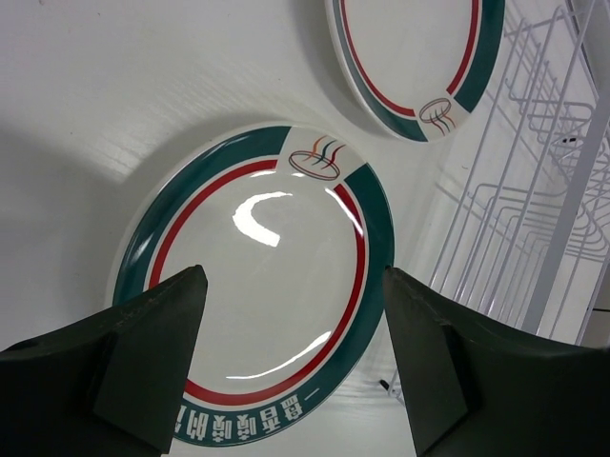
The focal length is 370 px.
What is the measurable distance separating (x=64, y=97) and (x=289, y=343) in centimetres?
19.3

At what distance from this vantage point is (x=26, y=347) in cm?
7.2

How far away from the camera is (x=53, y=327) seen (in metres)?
0.172

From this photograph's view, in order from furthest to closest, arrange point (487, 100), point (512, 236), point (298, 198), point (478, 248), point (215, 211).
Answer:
point (512, 236)
point (478, 248)
point (487, 100)
point (298, 198)
point (215, 211)

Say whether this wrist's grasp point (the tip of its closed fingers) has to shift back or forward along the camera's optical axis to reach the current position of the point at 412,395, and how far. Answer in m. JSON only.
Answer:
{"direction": "back", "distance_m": 0.039}

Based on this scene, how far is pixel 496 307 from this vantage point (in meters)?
0.476

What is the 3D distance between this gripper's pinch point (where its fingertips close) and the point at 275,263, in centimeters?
9.4

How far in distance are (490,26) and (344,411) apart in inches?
13.93

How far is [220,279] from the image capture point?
219mm

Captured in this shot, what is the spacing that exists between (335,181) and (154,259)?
123mm

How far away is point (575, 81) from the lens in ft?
1.626

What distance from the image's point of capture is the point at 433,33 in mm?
290

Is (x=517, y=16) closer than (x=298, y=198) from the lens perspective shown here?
No

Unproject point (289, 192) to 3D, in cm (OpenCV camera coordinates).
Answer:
(-1.2, -2.3, 23.7)

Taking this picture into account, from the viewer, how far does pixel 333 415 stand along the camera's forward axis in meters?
0.313

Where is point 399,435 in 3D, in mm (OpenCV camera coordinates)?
(96, 217, 390)

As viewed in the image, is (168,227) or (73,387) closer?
(73,387)

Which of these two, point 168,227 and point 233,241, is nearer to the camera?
point 168,227

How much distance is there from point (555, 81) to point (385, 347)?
1.254 ft

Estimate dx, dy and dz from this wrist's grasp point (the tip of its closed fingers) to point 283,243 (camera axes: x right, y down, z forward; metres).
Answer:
(-0.010, -0.009, 0.094)

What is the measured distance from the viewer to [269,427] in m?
0.243

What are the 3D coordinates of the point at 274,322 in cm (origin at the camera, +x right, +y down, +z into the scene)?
(-2.3, 6.3, 25.0)

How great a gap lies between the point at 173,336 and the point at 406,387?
0.242 ft

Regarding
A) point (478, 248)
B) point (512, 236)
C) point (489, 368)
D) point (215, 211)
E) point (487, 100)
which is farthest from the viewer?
point (512, 236)

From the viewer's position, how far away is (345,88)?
25.2 cm

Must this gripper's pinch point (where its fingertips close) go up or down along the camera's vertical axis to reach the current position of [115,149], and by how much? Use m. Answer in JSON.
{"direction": "up", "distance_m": 0.056}

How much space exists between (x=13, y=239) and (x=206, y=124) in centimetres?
10.1
